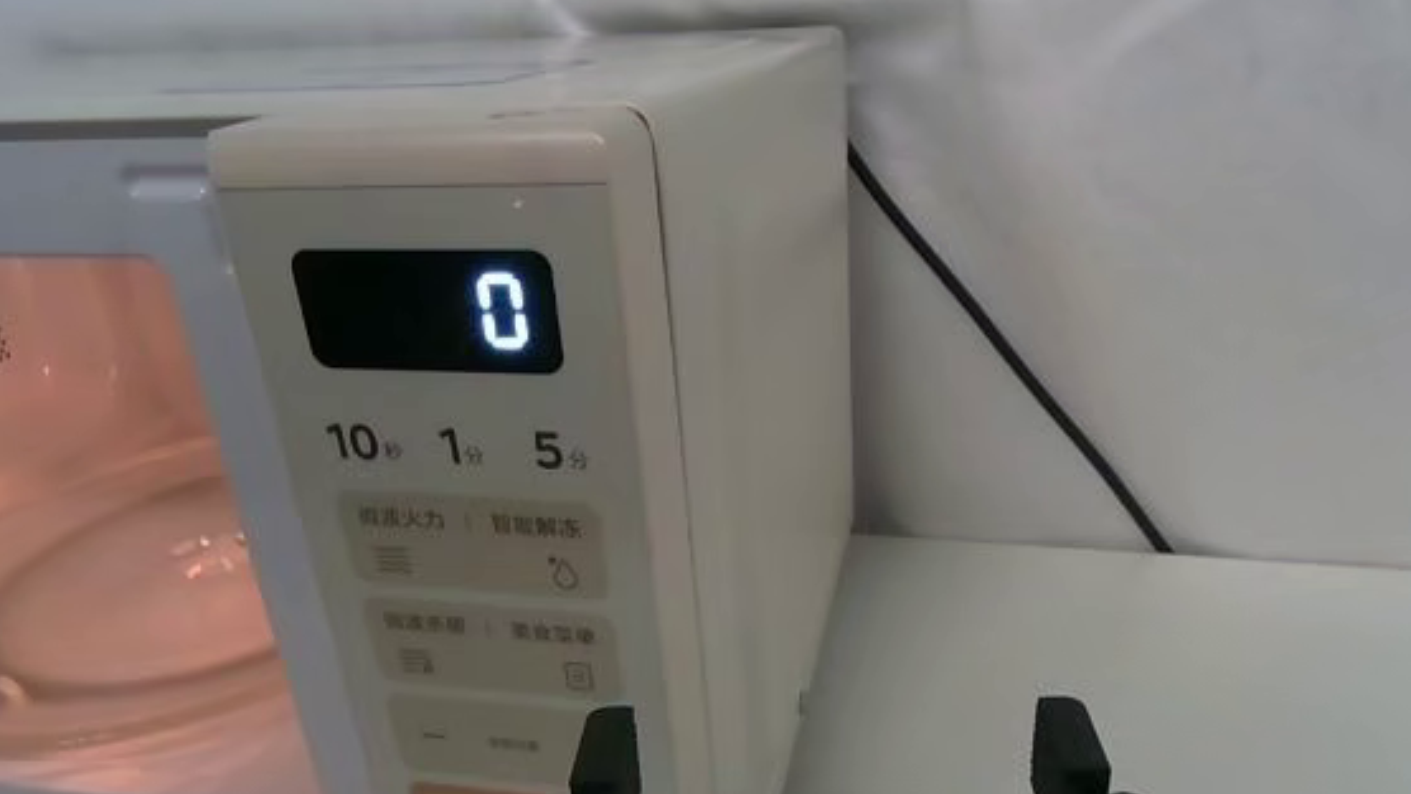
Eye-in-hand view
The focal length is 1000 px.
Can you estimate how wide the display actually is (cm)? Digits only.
2.4
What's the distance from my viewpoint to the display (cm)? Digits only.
18.5
